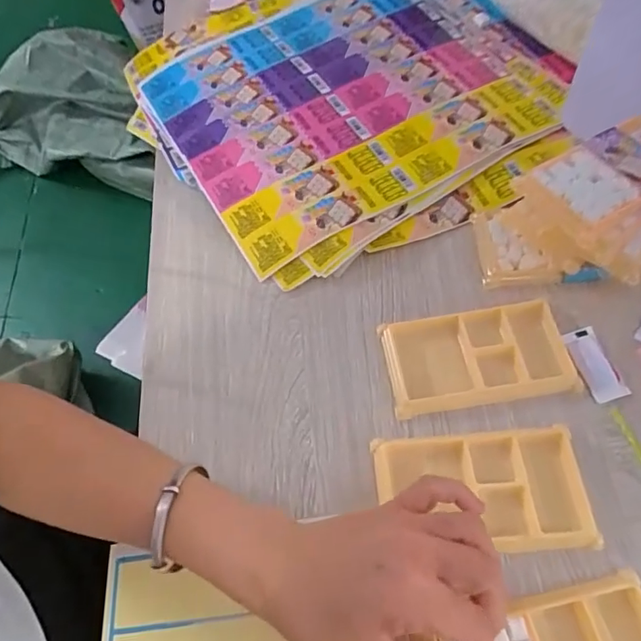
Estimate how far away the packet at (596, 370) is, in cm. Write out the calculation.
Opposite edges: (572, 331), (614, 400)
Physical span ≈ 6.0 cm
Apparent span = √((614 - 572)² + (400 - 331)²) = 81 px
Focal length ≈ 500 px
Depth = focal length · physical span / apparent span = 500 · 6.0 / 81 = 37.0 cm
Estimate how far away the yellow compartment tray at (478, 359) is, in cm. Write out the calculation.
Opposite edges: (388, 375), (565, 345)
Physical span ≈ 13.8 cm
Apparent span = √((565 - 388)² + (375 - 345)²) = 180 px
Depth = focal length · physical span / apparent span = 500 · 13.8 / 180 = 38.3 cm
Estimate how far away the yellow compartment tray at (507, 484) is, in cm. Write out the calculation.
Opposite edges: (377, 499), (583, 482)
Physical span ≈ 13.8 cm
Apparent span = √((583 - 377)² + (499 - 482)²) = 207 px
Depth = focal length · physical span / apparent span = 500 · 13.8 / 207 = 33.3 cm
